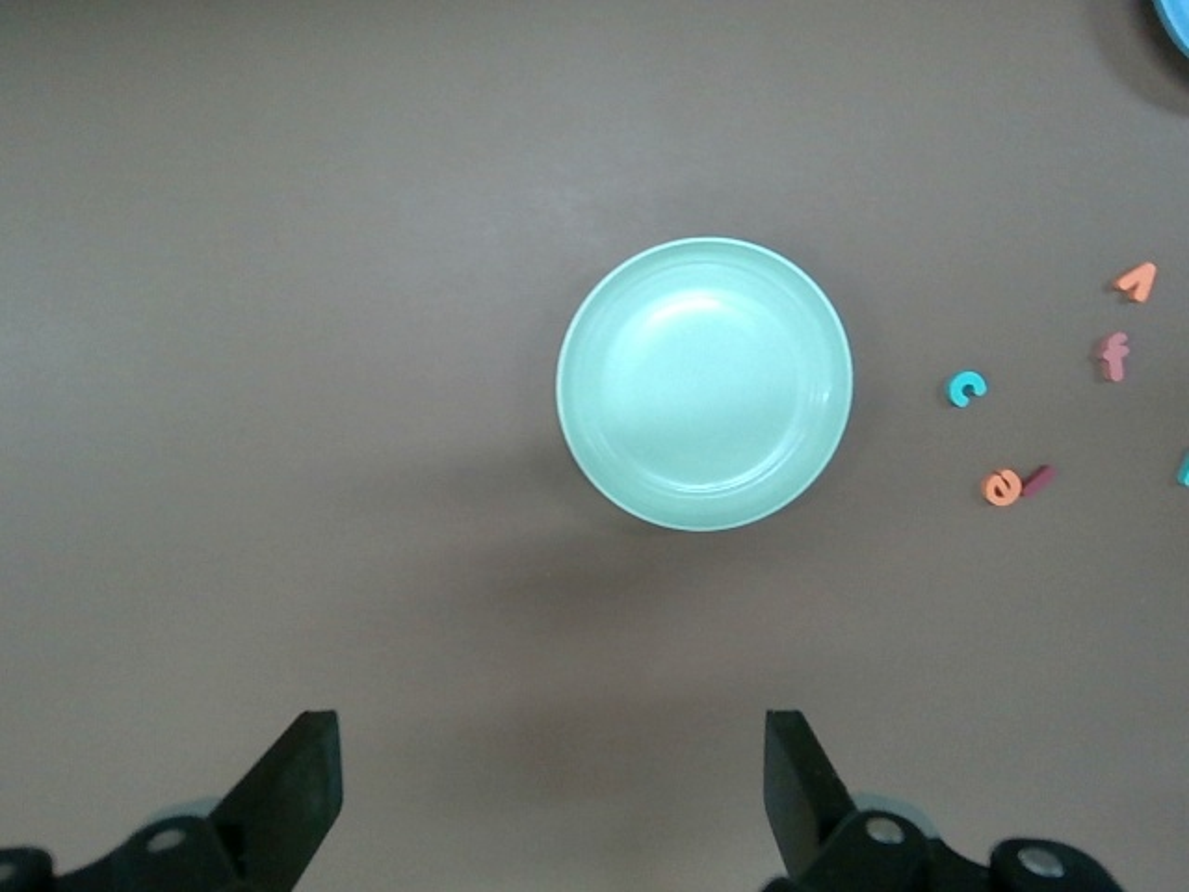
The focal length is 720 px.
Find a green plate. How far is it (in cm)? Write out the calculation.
Position in the image: (703, 367)
Endpoints: (558, 384), (851, 384)
Apparent size = 851 - 558 = 293 px
True size ~ 19.5 cm
Distance = focal length * true size / apparent size = 720 * 19.5 / 293 = 47.9 cm
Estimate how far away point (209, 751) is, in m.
0.557
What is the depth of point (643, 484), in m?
0.506
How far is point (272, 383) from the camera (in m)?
0.503
